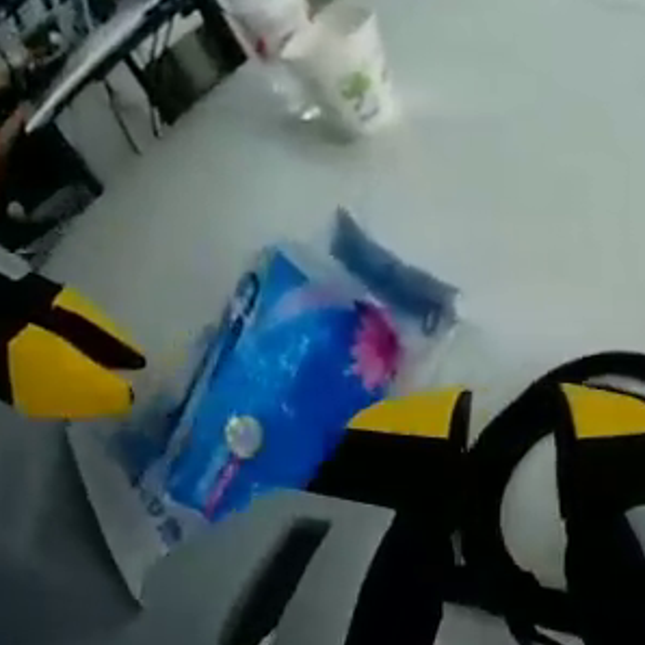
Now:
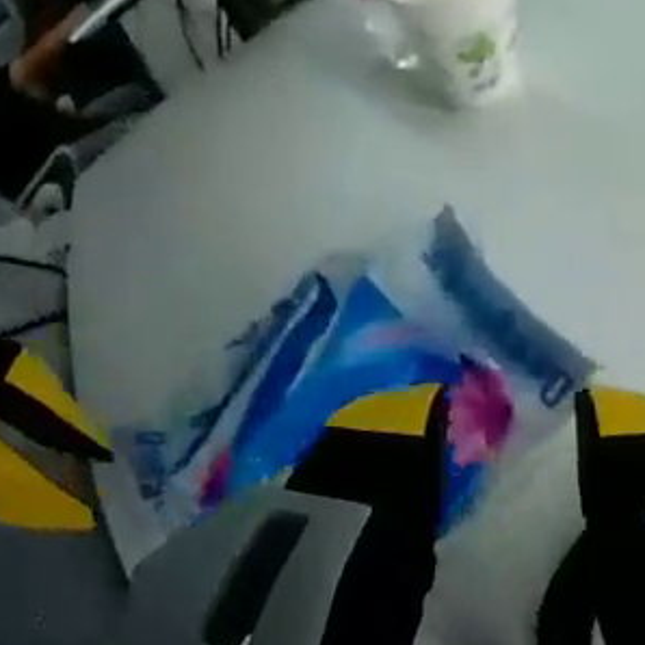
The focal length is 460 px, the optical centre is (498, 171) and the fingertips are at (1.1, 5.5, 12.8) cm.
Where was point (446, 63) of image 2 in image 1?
[335, 103]
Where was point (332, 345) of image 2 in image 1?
[260, 314]
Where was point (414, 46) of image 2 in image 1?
[312, 97]
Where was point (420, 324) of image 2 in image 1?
[326, 288]
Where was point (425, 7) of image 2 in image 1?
[310, 60]
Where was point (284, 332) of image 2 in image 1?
[230, 324]
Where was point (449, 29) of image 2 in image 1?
[331, 74]
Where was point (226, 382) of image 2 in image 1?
[189, 375]
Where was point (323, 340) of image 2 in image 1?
[253, 313]
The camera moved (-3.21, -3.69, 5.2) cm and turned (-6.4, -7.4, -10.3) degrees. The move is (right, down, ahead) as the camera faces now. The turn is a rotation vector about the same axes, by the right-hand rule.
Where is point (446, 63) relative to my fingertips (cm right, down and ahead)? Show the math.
Same point in image 1: (335, 103)
Lens distortion: too large to triangulate
Depth by eye ~ 25.4 cm
Right of the camera = (x - centre x) * depth / focal length = (446 - 498) * 25.4 / 460 = -2.9 cm
Down from the camera = (y - centre y) * depth / focal length = (63 - 171) * 25.4 / 460 = -6.0 cm
From the fingertips = (right, down, depth) - fingertips = (-2.9, -6.0, 25.4) - (1.1, 5.5, 12.8) = (-4.0, -11.5, 12.6) cm
Between the fingers? no
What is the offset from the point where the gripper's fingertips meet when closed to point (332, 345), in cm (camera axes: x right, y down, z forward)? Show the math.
Same point in image 1: (260, 314)
Lens distortion: large, but it mostly cancels out here
Without the rotation = (260, 314) rotated by (6.4, 7.4, 10.3) degrees = (320, 217)
Parallax in y = 217 - 345 = -128 px
Pixels from centre = 217 - 171 = 46 px
Depth = (focal length * move down - pixels from centre * move ahead) / parallax = (460 * (-3.69) - 46 * 5.2) / (-128) = (-1697.4 - 239.2) / (-128) = -1936.6 / (-128) = 15.1 cm
Right of the camera ~ -6.1 cm
Down from the camera ~ 6.4 cm
From the fingertips = (right, down, depth) - fingertips = (-6.1, 6.4, 15.1) - (1.1, 5.5, 12.8) = (-7.2, 0.9, 2.3) cm
Between the fingers? no
